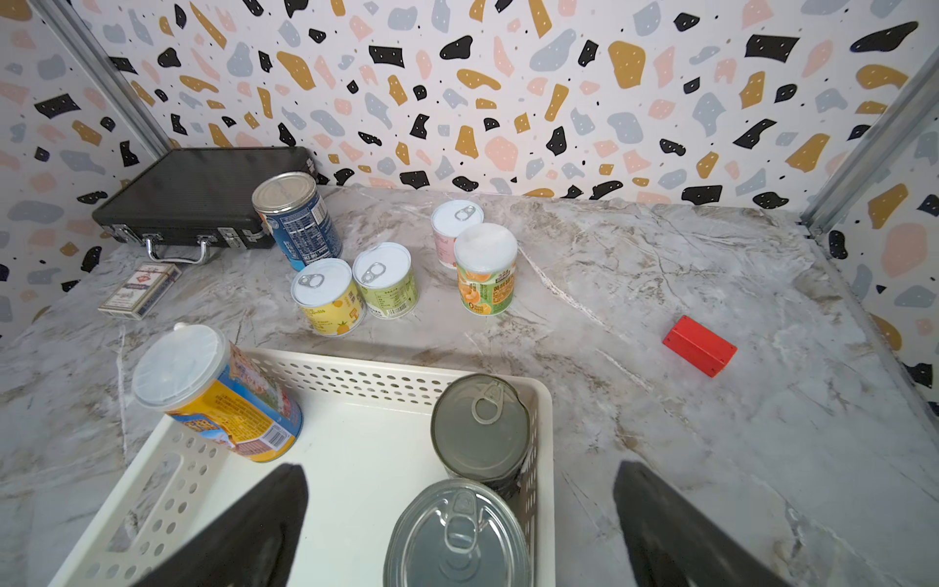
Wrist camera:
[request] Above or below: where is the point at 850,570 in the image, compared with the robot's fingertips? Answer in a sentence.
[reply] In the image, the point at 850,570 is below the robot's fingertips.
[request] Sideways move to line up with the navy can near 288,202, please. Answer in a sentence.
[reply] I'd say 0.232 m to the left.
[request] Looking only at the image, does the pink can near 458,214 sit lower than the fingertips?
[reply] No.
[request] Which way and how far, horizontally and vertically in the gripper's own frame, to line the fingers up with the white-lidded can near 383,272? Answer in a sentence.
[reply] It's 0.103 m to the left and 0.077 m down.
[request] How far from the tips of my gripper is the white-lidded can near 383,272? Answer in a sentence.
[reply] The gap is 0.342 m.
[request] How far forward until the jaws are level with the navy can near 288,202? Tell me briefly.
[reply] Around 0.371 m to go.
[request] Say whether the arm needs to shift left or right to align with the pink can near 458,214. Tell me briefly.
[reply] Left, judging by the image.
